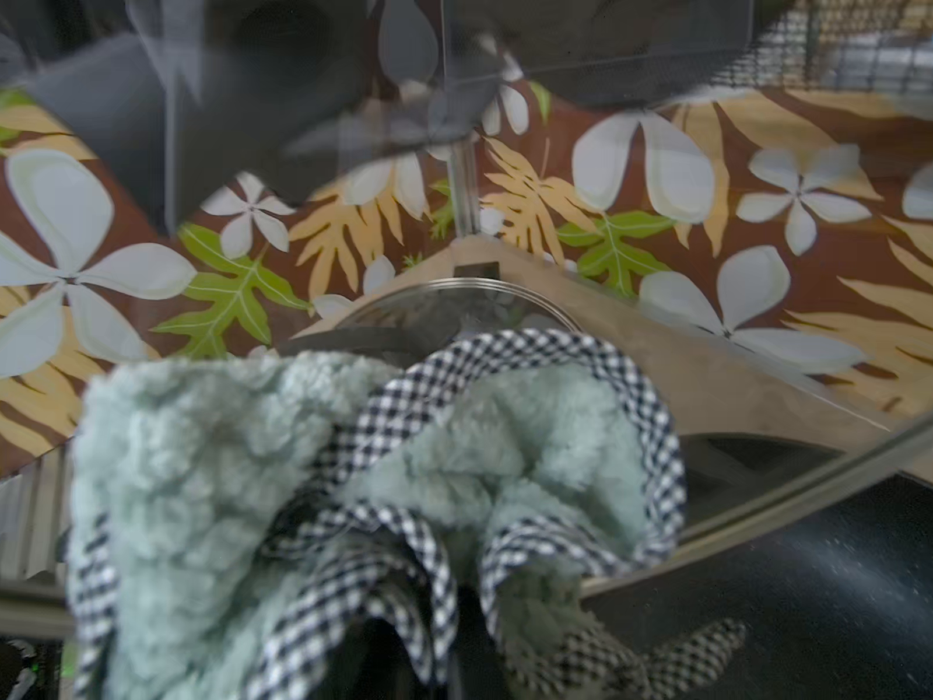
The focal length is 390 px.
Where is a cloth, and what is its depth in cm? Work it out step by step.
Pixel: (301, 445)
Opposite edges: (73, 516), (681, 513)
Apparent span = sqrt((681 - 73)**2 + (516 - 513)**2) = 608 px
True span ~ 9.3 cm
Depth = focal length * true span / apparent span = 390 * 9.3 / 608 = 6.0 cm
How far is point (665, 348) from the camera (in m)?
0.47
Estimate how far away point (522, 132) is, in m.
0.60
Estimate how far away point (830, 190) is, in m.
0.35
